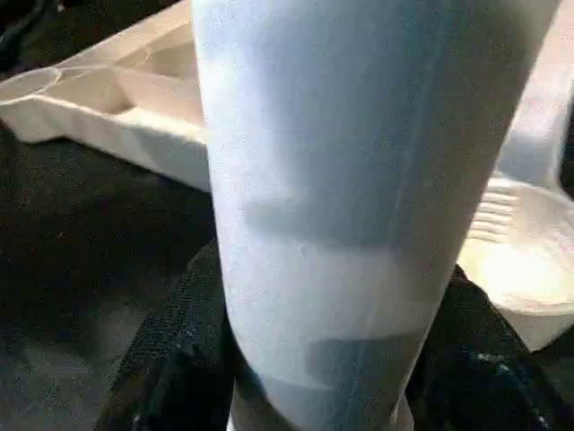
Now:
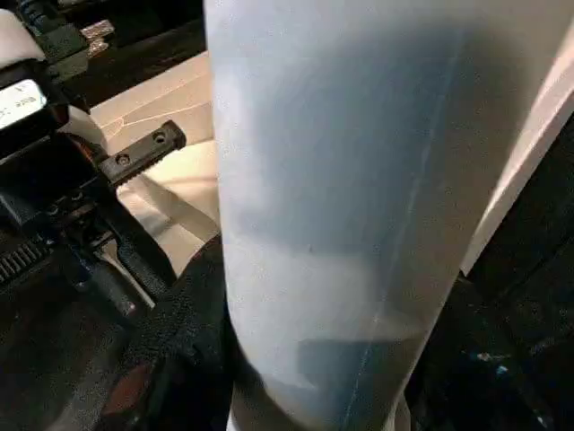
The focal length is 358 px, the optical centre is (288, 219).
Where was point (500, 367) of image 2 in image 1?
on the gripper
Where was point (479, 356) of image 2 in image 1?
on the gripper
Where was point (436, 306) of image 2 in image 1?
on the gripper
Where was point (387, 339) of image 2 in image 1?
on the gripper
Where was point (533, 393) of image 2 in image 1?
on the gripper
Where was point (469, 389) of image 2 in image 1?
on the gripper
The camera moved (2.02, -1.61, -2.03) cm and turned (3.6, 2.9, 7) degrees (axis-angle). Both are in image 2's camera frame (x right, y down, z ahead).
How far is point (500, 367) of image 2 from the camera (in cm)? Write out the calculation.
Same point in image 1: it moves with the camera, so can't triangulate
Estimated depth ≈ 5.9 cm
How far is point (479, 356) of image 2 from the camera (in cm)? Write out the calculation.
Same point in image 1: it moves with the camera, so can't triangulate
Estimated depth ≈ 6.2 cm
